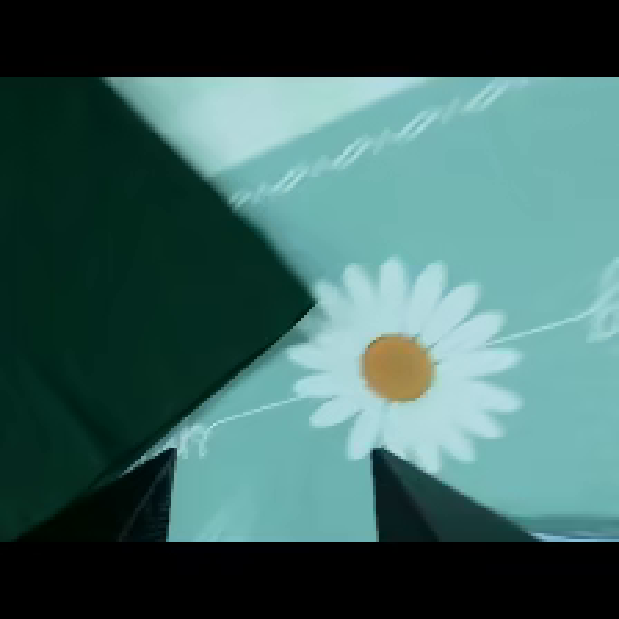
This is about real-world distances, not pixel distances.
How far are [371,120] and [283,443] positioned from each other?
0.635 feet

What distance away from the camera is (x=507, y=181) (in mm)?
318

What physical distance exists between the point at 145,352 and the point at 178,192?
0.330 feet

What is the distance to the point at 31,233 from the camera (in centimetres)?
40.1

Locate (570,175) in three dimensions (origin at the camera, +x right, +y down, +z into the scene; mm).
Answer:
(147, -82, 310)

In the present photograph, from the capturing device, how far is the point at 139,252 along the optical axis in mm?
379

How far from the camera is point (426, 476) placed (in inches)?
6.76

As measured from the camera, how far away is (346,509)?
390 millimetres

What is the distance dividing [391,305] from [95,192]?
187 mm

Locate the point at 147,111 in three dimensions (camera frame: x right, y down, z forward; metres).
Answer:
(-0.069, -0.132, 0.361)

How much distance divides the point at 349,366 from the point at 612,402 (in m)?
0.136

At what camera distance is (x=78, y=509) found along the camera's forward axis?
147 millimetres

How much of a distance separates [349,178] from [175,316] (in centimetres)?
13.0

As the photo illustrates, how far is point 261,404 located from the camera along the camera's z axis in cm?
38.9

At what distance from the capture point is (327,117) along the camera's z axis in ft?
1.103

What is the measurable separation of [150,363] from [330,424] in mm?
118

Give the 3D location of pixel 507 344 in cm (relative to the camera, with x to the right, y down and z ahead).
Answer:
(12.6, 0.0, 33.6)

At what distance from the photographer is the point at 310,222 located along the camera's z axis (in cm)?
35.0
